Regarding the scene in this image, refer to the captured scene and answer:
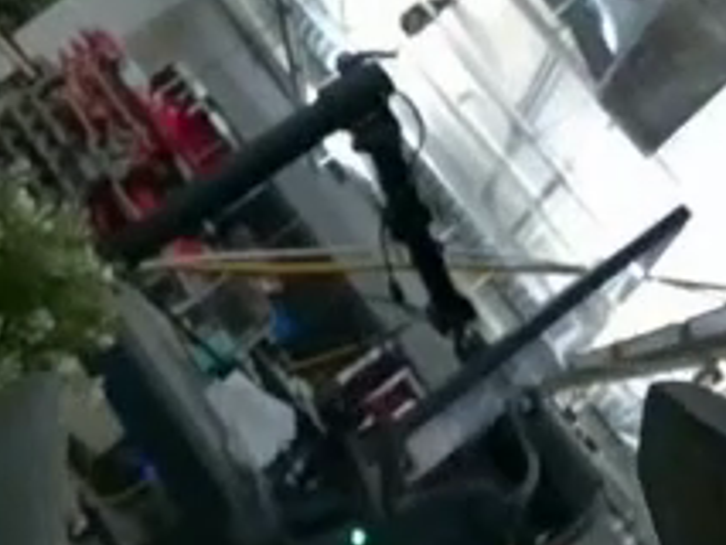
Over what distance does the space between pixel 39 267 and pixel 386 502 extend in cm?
24.3

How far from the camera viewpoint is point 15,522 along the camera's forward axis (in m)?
0.09

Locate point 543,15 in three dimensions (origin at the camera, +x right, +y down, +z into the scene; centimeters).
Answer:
(78.0, -113.5, 491.1)

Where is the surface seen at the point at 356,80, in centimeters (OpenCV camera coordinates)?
(-1.1, -21.9, 124.9)

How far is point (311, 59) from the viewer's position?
515.9cm

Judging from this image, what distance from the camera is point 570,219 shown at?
17.328ft

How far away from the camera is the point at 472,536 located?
62.8cm

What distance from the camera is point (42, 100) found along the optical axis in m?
4.24

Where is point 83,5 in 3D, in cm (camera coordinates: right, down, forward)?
(-125.3, -119.5, 479.6)

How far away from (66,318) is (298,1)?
4.64 meters

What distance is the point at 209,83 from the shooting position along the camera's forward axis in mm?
4887

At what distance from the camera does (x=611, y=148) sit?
4.97 meters

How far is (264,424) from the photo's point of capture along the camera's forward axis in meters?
1.42

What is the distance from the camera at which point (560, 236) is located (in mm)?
5310
